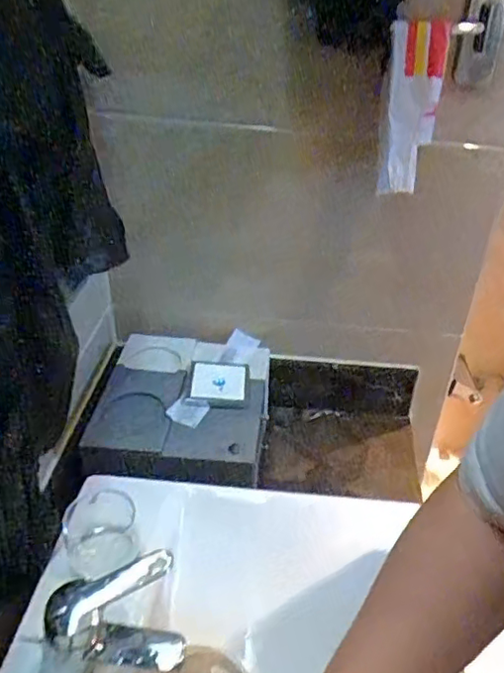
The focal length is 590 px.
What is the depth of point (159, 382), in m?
0.840
